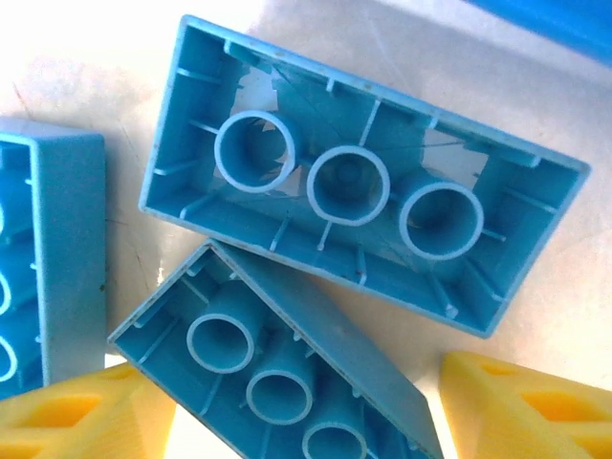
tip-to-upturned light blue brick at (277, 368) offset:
Left 6 mm / up 18 mm / back 16 mm.
